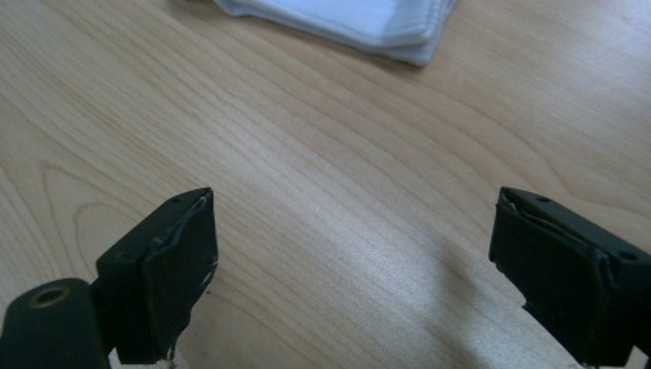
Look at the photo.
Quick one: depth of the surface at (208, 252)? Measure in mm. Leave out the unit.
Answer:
86
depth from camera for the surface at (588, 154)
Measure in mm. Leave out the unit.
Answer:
135
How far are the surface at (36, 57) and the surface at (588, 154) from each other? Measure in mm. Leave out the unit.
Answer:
262
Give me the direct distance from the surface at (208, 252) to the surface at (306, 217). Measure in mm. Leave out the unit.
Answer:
47
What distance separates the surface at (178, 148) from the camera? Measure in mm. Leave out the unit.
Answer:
142
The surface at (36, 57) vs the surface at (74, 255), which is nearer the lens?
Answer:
surface at (74, 255)
